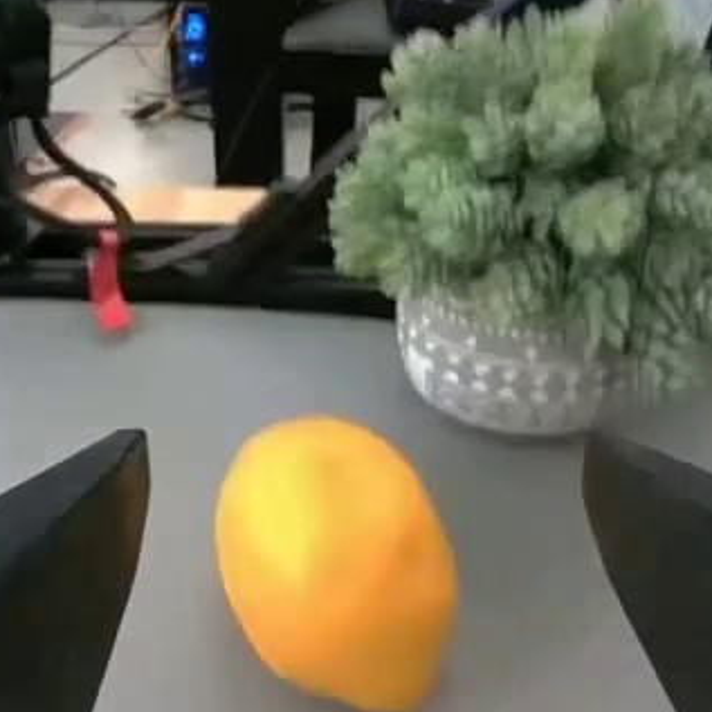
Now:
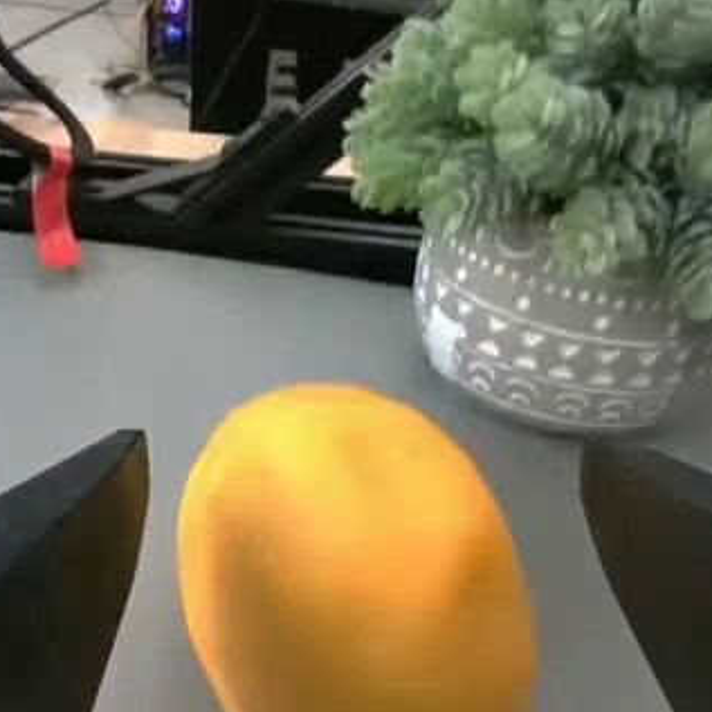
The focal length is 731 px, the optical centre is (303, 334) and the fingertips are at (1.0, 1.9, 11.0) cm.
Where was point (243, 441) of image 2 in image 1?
[249, 465]
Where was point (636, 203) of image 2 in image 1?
[533, 270]
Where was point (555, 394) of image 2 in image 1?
[505, 408]
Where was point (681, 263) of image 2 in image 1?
[574, 311]
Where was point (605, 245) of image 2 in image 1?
[508, 305]
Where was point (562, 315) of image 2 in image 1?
[502, 349]
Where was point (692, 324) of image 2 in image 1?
[598, 352]
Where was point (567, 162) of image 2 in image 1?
[479, 245]
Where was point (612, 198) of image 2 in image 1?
[513, 269]
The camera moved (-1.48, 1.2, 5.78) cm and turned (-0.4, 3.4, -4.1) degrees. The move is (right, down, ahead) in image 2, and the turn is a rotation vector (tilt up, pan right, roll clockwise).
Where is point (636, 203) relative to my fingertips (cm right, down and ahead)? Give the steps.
Same point in image 1: (533, 270)
Lens distortion: small
Without the rotation = (533, 270) rotated by (0.4, -3.4, 4.1) degrees = (490, 281)
Disparity in x = 490 - 636 = -146 px
Pixels from centre = 490 - 303 = 187 px
Depth = (focal length · move right - pixels from centre · move ahead) / disparity = (731 · (-1.48) - 187 · 5.78) / (-146) = (-1081.88 - 1080.86) / (-146) = -2162.74 / (-146) = 14.8 cm
Right of the camera = (x - centre x) · depth / focal length = (636 - 303) · 14.8 / 731 = 6.7 cm
Down from the camera = (y - centre y) · depth / focal length = (203 - 334) · 14.8 / 731 = -2.7 cm
Offset = (right, down, depth) - fingertips = (6.7, -2.7, 14.8) - (1.0, 1.9, 11.0) = (5.7, -4.6, 3.8) cm
Between the fingers? no
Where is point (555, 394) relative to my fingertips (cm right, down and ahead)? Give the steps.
Same point in image 1: (505, 408)
Lens distortion: small
Without the rotation = (505, 408) rotated by (0.4, -3.4, 4.1) degrees = (453, 414)
Disparity in x = 453 - 555 = -102 px
Pixels from centre = 453 - 303 = 150 px
Depth = (focal length · move right - pixels from centre · move ahead) / disparity = (731 · (-1.48) - 150 · 5.78) / (-102) = (-1081.88 - 867) / (-102) = -1948.88 / (-102) = 19.1 cm
Right of the camera = (x - centre x) · depth / focal length = (555 - 303) · 19.1 / 731 = 6.6 cm
Down from the camera = (y - centre y) · depth / focal length = (394 - 334) · 19.1 / 731 = 1.6 cm
Offset = (right, down, depth) - fingertips = (6.6, 1.6, 19.1) - (1.0, 1.9, 11.0) = (5.6, -0.3, 8.1) cm
Between the fingers? no
